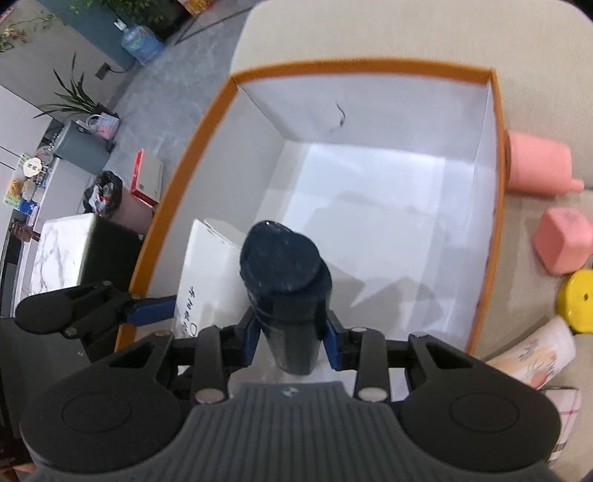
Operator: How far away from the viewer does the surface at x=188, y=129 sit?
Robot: ~106.4 cm
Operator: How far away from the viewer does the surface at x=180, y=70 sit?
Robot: ~135.1 cm
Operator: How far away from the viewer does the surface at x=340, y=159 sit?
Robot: ~24.9 cm
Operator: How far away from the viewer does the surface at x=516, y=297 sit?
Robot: ~17.1 cm
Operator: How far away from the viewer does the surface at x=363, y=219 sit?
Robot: ~22.9 cm
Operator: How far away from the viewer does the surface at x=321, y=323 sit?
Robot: ~10.6 cm
